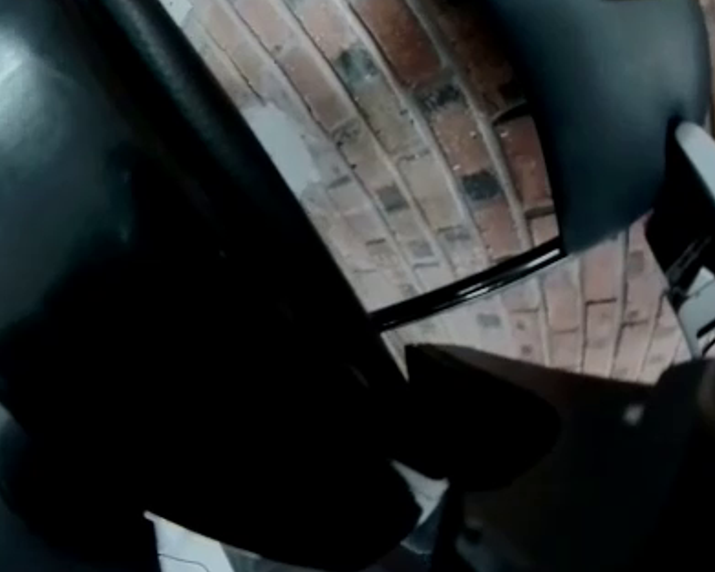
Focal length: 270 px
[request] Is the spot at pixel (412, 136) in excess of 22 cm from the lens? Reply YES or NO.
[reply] YES
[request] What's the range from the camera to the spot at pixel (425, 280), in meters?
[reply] 0.468 m
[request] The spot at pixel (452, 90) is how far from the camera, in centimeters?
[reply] 23.2 cm
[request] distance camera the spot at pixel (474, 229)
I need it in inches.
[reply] 14.1 in
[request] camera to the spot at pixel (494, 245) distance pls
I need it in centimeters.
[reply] 36.5 cm
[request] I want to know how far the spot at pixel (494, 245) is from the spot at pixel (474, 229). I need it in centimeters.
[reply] 3.7 cm
